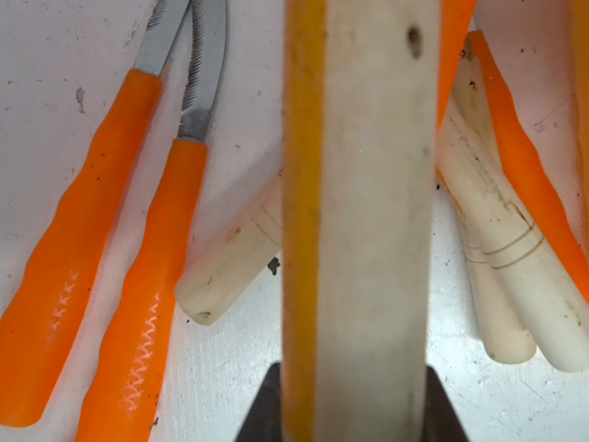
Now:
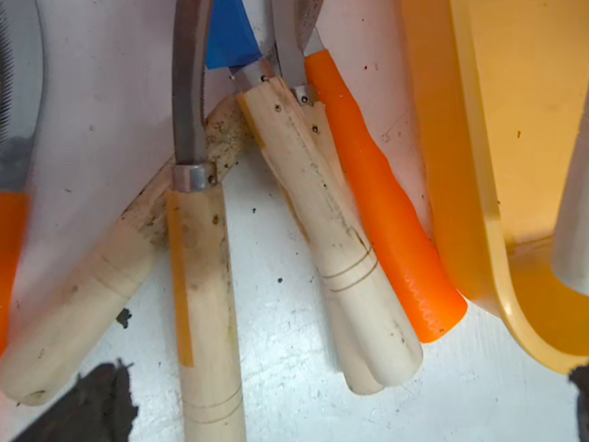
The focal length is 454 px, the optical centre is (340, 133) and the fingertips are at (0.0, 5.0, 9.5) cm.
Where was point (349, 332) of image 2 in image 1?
[511, 309]
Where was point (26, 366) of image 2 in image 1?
[198, 288]
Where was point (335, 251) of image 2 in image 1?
[493, 226]
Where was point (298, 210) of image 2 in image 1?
[449, 183]
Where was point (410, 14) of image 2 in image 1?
out of view
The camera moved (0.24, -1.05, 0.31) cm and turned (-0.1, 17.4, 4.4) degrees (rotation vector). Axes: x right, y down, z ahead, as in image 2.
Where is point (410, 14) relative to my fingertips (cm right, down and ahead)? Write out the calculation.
Same point in image 1: out of view, so can't triangulate
Depth by eye: about 23.5 cm
Right of the camera: about 3.6 cm
Down from the camera: about -5.8 cm
From the fingertips = (right, down, depth) - fingertips = (3.6, -5.8, 23.5) - (0.0, 5.0, 9.5) = (3.6, -10.8, 14.0) cm
Would the fingertips close on that exact spot? no
